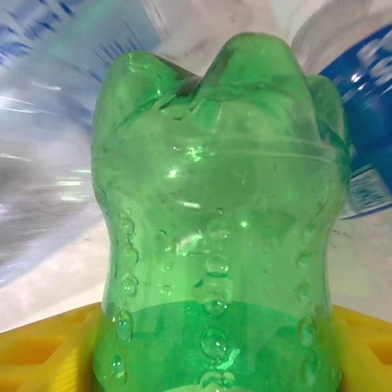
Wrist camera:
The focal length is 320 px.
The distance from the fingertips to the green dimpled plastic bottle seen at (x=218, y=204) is 45 millimeters.
